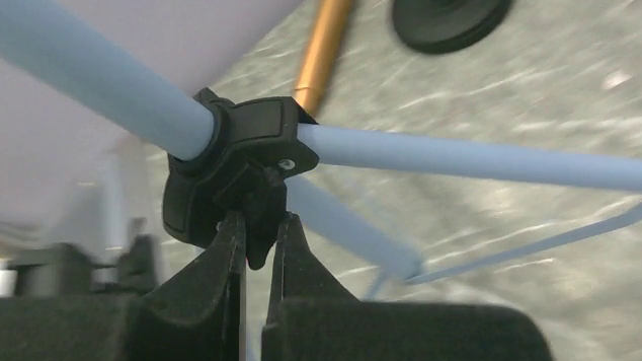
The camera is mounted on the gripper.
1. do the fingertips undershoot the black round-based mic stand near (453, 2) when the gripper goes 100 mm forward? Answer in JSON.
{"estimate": true}
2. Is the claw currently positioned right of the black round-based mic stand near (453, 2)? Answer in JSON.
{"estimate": false}
